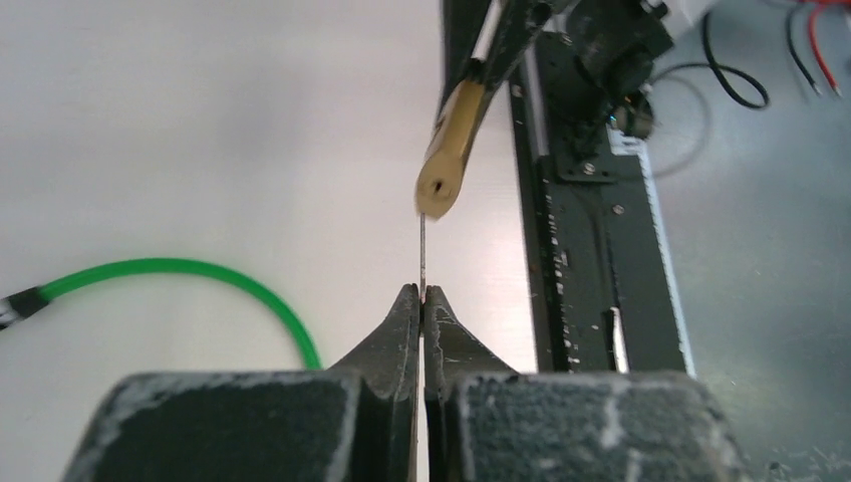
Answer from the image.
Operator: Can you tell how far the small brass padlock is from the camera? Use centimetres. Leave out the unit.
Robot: 15.9
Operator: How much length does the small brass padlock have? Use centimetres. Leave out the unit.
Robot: 6.1
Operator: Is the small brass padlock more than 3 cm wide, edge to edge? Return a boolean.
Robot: false
